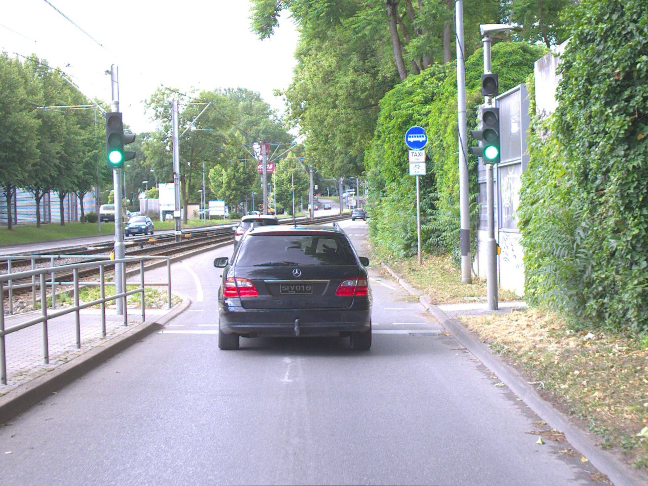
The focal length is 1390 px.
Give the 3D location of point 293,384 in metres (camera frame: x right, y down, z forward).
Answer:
(-0.29, 1.35, 13.37)

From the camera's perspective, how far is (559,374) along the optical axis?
40.6ft

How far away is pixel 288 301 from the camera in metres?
14.8

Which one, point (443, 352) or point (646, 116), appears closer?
point (646, 116)

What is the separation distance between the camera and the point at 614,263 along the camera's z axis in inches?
563

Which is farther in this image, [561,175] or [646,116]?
[561,175]

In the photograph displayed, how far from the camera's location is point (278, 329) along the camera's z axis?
14.8m

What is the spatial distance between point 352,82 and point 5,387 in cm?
4732

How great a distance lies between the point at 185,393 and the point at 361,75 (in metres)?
45.0

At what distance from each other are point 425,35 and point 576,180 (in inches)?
1364

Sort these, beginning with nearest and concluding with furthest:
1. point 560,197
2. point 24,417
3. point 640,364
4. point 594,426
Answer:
point 594,426
point 24,417
point 640,364
point 560,197

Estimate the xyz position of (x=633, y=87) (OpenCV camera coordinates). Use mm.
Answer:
(2982, -1491, 13352)

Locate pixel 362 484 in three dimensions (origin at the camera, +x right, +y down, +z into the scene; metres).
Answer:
(0.23, 1.42, 8.18)

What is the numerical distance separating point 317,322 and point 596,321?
3.30 m

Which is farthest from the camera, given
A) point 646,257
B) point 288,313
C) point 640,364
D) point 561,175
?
point 561,175

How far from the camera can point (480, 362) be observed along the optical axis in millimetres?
15336

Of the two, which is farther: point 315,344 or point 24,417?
point 315,344

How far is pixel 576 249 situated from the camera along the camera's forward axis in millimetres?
15006

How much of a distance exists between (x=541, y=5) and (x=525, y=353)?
3075cm

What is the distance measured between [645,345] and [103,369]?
535 cm

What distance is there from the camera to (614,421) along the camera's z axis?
31.8ft

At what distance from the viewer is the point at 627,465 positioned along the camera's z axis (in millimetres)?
8366

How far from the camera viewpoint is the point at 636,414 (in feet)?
32.1
